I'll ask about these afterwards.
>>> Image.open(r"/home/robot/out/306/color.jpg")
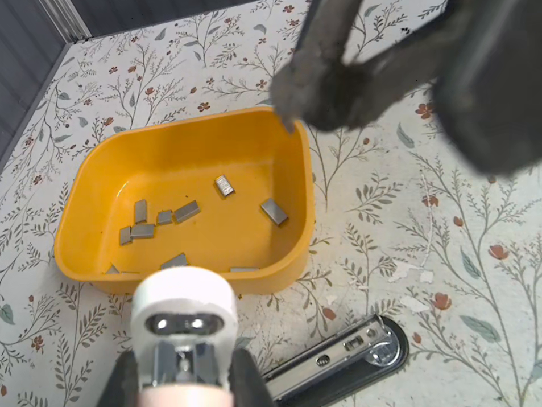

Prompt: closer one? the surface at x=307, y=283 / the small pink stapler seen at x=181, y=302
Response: The small pink stapler seen at x=181, y=302.

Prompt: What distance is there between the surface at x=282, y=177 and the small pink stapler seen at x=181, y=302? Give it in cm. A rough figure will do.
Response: 32 cm.

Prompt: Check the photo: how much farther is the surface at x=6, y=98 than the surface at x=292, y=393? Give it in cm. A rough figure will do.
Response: 27 cm.

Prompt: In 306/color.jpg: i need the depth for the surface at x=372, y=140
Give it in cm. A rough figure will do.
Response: 41 cm.

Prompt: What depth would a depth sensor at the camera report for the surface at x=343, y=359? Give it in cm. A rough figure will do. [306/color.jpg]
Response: 29 cm.

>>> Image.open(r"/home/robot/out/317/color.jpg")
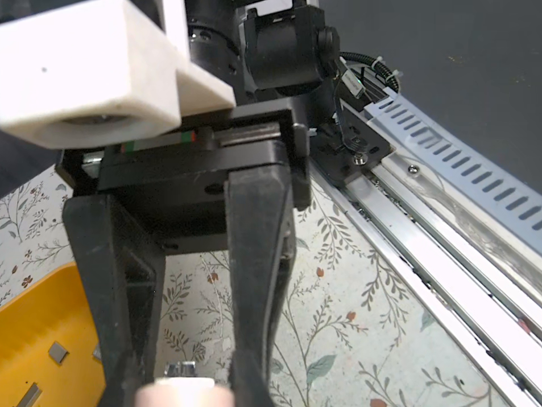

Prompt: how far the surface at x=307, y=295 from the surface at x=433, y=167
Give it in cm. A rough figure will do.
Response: 17 cm.

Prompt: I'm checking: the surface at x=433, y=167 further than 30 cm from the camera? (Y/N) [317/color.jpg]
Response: Y.

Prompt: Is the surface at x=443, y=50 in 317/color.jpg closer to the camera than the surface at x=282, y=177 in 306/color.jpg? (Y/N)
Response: N.

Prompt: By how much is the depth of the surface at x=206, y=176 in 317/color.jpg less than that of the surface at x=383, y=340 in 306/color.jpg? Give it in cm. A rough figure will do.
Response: 17 cm.

